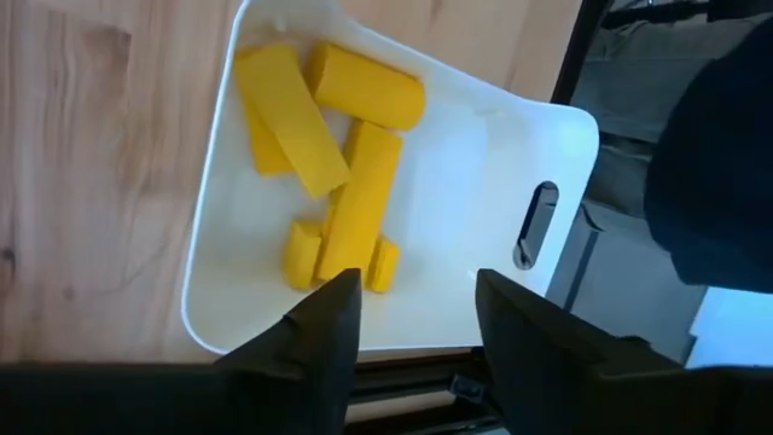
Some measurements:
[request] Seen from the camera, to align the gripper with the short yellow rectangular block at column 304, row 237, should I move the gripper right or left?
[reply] Left.
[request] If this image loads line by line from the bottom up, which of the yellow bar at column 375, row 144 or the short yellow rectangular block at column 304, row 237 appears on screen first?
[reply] The short yellow rectangular block.
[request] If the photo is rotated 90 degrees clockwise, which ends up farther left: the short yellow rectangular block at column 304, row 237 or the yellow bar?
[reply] The short yellow rectangular block.
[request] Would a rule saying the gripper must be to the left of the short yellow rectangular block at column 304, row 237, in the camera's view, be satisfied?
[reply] No.
